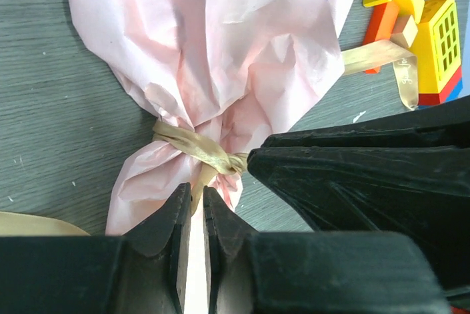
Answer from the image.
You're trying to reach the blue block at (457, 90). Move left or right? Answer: Right.
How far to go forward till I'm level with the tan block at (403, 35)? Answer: Approximately 21.7cm.
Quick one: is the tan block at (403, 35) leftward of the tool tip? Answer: No.
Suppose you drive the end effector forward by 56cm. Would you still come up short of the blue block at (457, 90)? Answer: No.
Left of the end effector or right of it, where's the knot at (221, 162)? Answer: Right.
